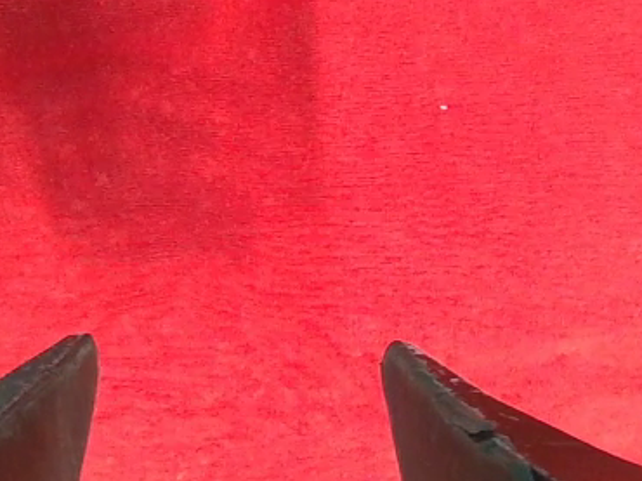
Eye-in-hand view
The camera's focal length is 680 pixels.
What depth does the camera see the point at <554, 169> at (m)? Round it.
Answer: 0.19 m
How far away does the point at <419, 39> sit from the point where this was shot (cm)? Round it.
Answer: 17 cm
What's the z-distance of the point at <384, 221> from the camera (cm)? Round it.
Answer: 19 cm
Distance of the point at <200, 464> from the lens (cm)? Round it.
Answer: 20 cm
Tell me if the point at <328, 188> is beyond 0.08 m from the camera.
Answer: Yep
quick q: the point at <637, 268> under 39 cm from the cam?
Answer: Yep
